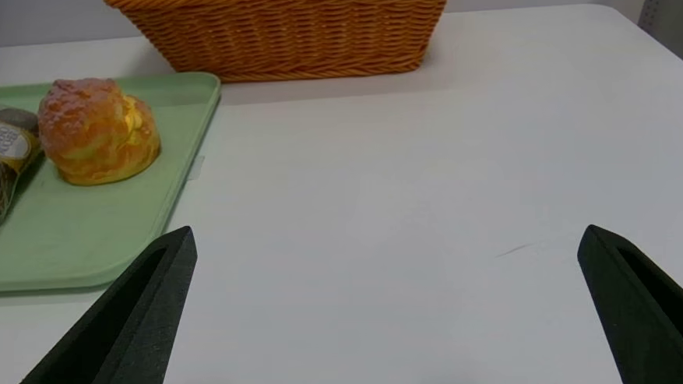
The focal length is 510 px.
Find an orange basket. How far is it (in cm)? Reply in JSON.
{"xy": [246, 29], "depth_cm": 40.9}
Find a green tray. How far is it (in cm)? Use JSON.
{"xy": [76, 230], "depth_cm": 30.3}
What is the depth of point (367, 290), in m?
0.253
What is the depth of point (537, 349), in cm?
22.0
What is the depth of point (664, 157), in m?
0.324
